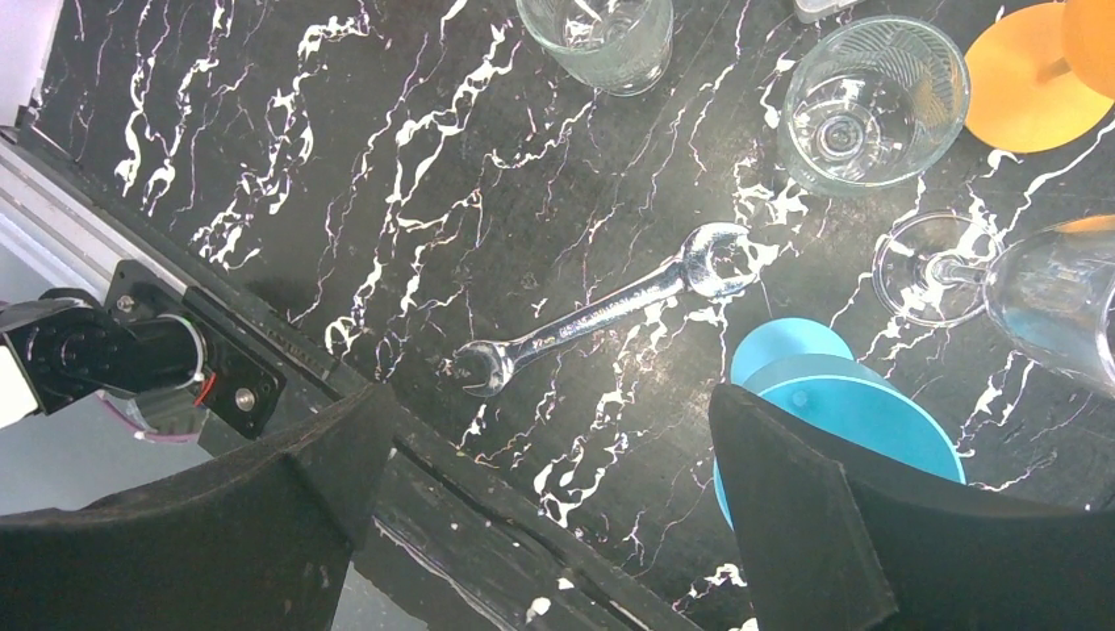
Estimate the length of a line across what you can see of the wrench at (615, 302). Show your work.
Real span ≈ 18.4 cm
Edges: (473, 362), (711, 262)
Span in the image = √((711 − 473)² + (362 − 262)²) = 258 px
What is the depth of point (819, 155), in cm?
31.8
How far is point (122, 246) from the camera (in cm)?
51.4
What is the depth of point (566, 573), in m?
0.43
